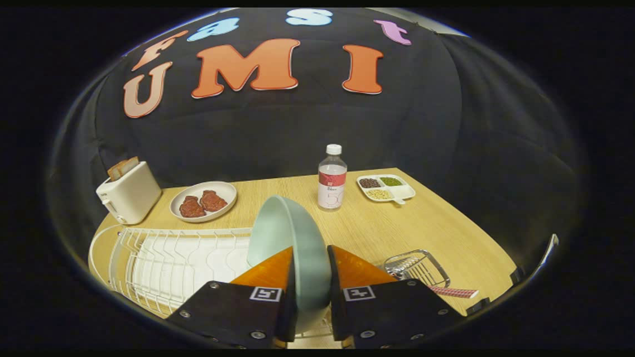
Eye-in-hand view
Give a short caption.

A gripper holds a pale green bowl near a white dish rack.

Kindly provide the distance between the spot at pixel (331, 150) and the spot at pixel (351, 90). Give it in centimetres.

31.4 cm

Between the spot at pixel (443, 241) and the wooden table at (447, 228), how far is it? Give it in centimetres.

5.5 cm

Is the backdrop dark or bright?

Dark

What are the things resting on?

A light wooden table

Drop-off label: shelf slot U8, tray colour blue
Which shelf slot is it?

The shelf slot is U8.

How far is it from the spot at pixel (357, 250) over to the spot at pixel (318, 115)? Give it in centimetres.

45.8 cm

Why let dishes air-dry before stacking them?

It keeps moisture from getting trapped between them.

